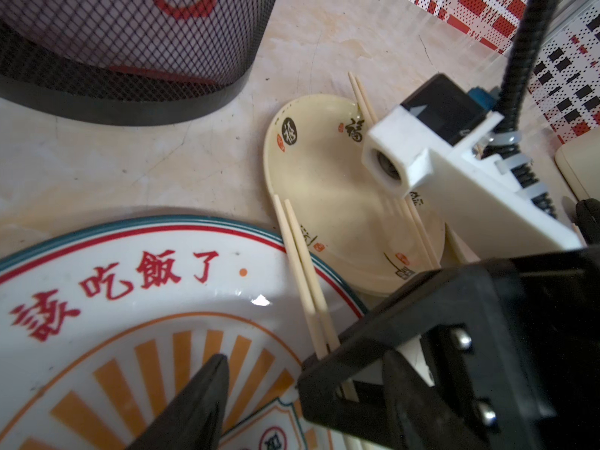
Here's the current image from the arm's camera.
What 3D move, in the hand's own frame, puts the fingertips on the cream plate located at 79,330?
left 0.081 m, then up 0.015 m, then forward 0.002 m
